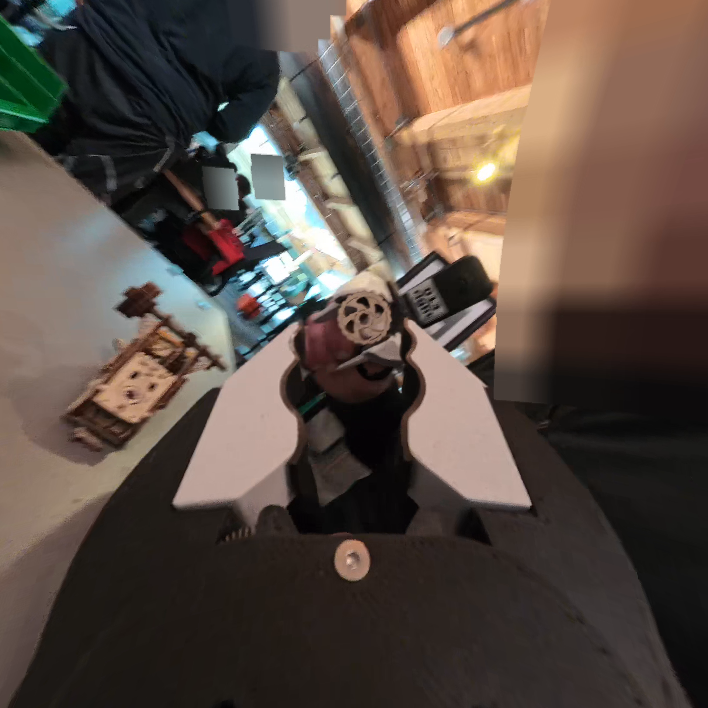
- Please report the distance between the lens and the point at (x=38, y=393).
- 0.17 meters
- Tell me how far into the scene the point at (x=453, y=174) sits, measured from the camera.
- 3.83 meters
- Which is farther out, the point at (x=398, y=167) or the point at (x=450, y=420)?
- the point at (x=398, y=167)
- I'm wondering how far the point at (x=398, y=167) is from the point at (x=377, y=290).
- 4.79 meters
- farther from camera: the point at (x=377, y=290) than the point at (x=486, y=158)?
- no
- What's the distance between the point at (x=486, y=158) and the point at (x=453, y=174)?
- 0.62 meters
